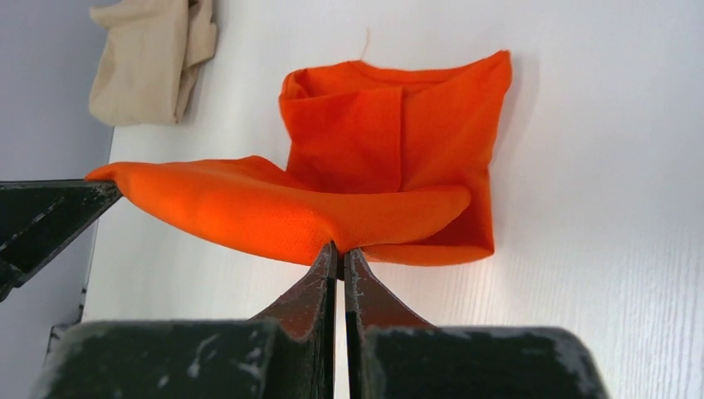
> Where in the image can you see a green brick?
I don't see a green brick.
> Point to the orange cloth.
(x=274, y=212)
